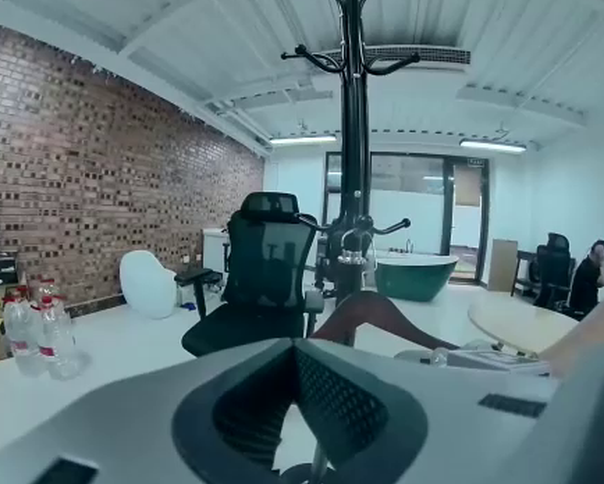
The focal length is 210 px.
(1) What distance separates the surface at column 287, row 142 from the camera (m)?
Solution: 5.749 metres
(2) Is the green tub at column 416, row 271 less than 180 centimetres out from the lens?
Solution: no
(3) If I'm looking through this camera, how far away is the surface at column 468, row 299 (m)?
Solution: 4.692 metres
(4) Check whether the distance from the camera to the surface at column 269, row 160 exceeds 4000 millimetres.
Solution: yes
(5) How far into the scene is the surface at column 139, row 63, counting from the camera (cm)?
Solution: 245.6 centimetres
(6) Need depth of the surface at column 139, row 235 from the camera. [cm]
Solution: 327.2 centimetres
